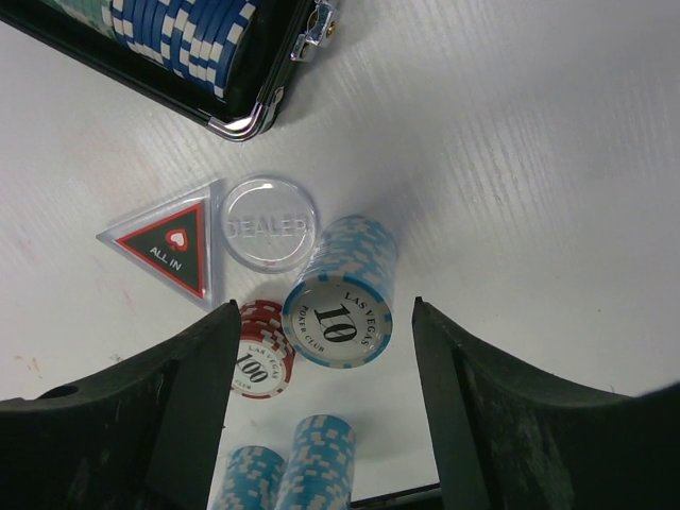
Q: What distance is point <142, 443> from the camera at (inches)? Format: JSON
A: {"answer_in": 3.0}
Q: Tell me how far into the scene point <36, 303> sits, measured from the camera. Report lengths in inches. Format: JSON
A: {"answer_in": 9.6}
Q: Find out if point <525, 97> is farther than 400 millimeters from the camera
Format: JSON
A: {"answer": false}
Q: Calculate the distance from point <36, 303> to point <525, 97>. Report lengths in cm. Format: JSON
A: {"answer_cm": 28.4}
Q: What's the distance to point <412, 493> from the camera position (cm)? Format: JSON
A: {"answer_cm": 27.8}
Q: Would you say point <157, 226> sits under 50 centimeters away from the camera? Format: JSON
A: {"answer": true}
